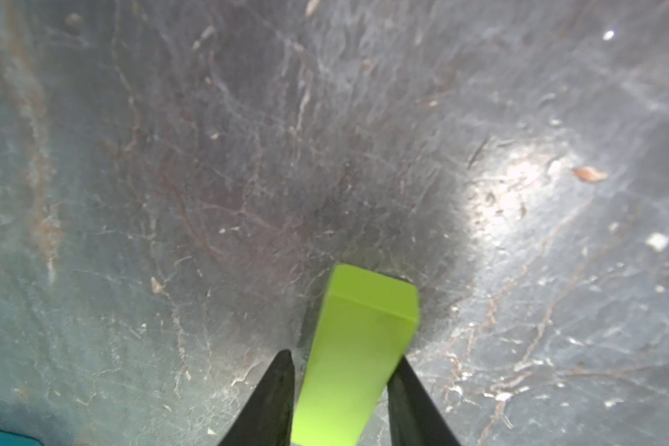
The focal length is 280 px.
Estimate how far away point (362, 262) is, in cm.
8.5
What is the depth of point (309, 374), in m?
0.088
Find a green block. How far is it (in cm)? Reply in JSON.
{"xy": [368, 320], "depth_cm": 7.4}
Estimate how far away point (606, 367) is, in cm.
8.8
